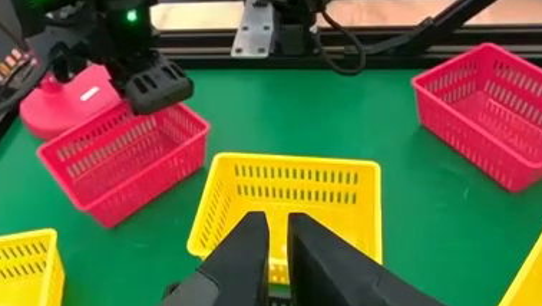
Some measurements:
Please tell me whether the point at (197, 154) or the point at (329, 109) is farther from the camera. Answer in a sentence.
=> It's the point at (329, 109).
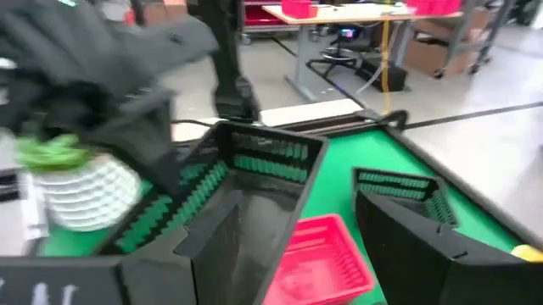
Please tell me whether the point at (392, 68) or the point at (338, 144) is farther from the camera. Answer in a sentence.
=> It's the point at (392, 68).
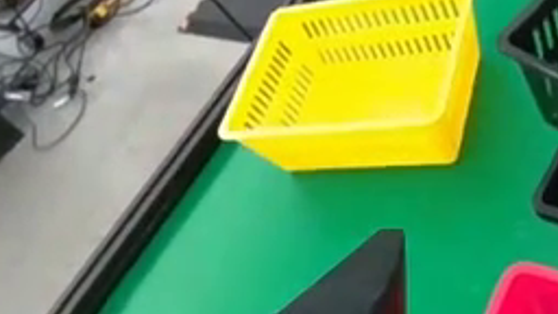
Please tell me whether the point at (240, 282) or the point at (53, 57) is farther from the camera. Answer in a sentence.
=> It's the point at (53, 57).
